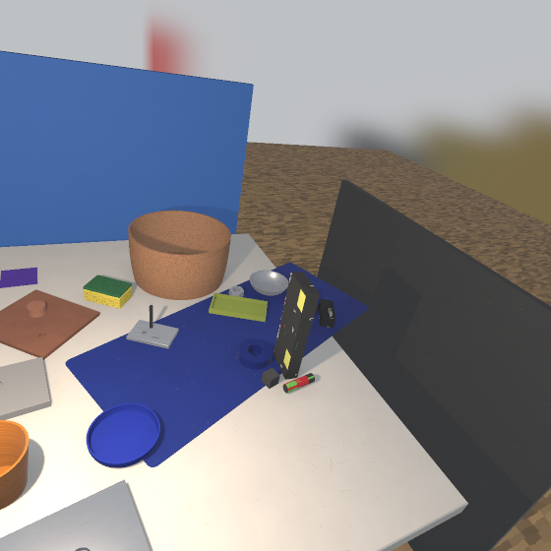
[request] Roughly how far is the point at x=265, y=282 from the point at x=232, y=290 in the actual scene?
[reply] 4 in
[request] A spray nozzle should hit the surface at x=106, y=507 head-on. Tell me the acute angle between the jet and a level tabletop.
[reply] 90 degrees
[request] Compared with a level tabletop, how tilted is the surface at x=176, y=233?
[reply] 86 degrees
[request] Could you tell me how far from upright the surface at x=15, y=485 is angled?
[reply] 10 degrees
